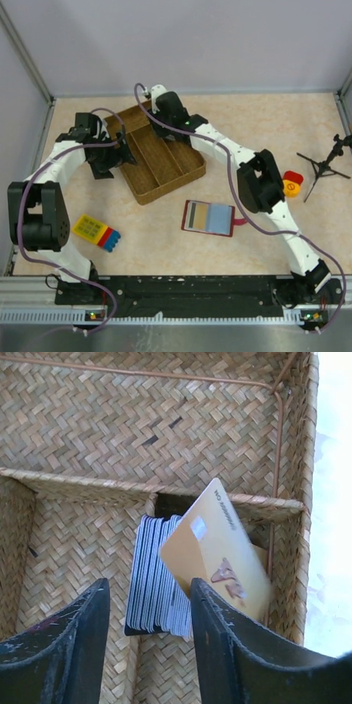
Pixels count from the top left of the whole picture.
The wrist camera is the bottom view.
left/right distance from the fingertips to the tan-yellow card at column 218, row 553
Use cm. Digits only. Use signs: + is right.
+3.2
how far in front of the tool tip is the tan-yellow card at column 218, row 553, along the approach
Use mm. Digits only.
16
